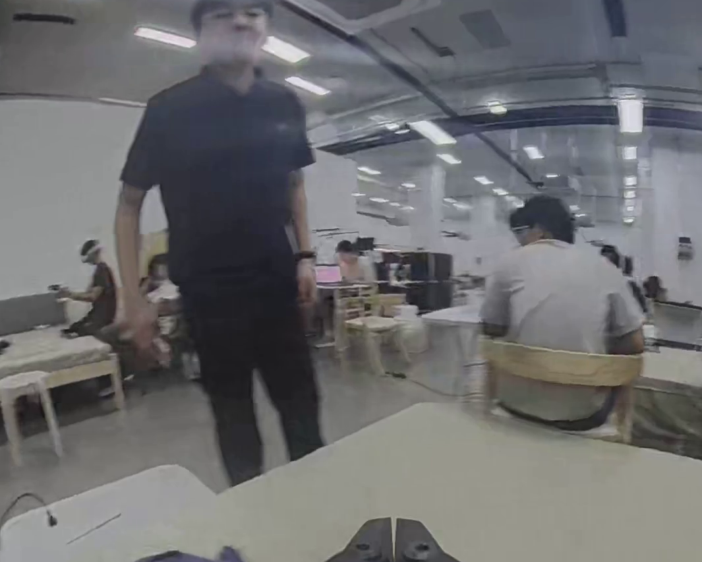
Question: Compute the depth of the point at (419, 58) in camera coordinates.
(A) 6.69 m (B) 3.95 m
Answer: (A) 6.69 m

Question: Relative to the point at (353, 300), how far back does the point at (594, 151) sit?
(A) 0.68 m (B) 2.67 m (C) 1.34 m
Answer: (B) 2.67 m

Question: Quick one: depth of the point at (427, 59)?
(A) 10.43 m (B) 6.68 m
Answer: (B) 6.68 m

